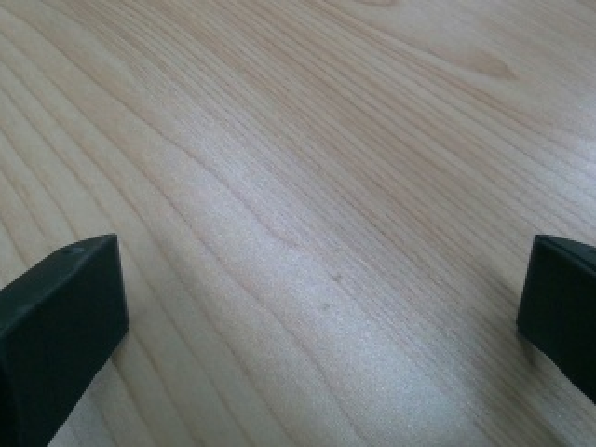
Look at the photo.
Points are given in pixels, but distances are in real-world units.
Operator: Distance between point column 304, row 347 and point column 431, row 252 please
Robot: Best guess: 1.6in.
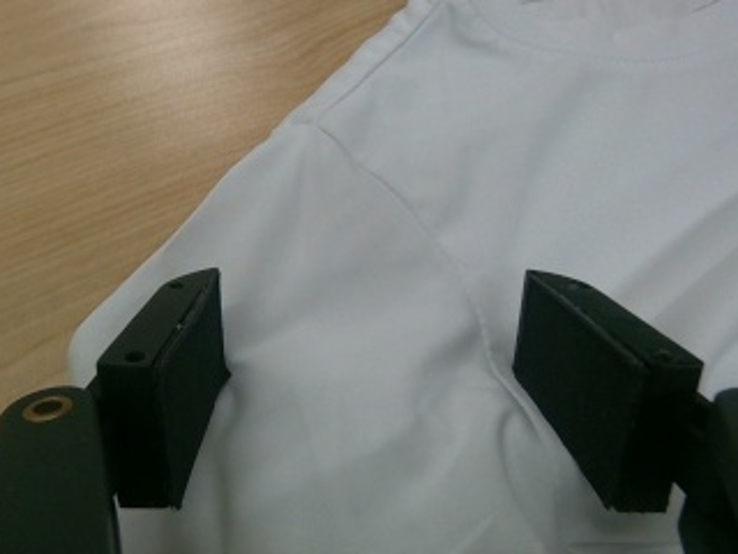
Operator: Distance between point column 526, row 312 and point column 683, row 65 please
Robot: Best guess: 4.8in.
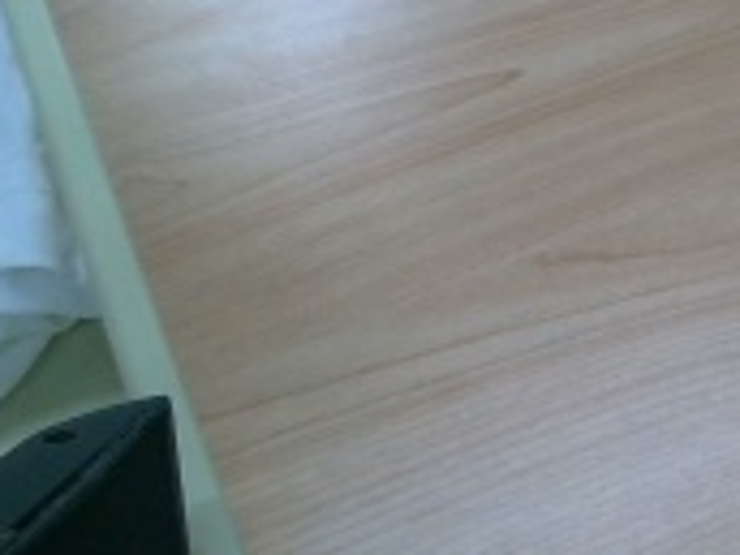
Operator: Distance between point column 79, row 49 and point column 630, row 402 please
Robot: Best guess: 6.7in.
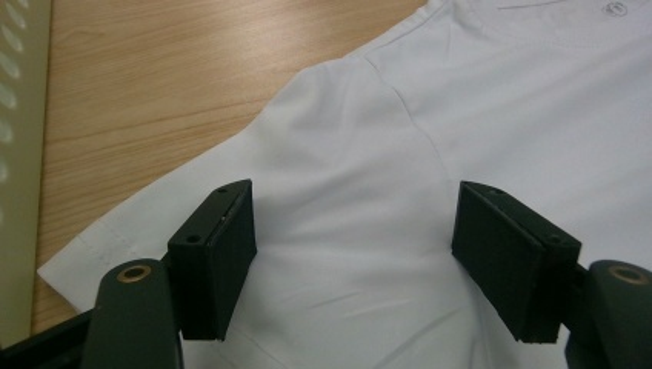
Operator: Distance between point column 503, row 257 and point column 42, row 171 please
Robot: Best guess: 5.9in.
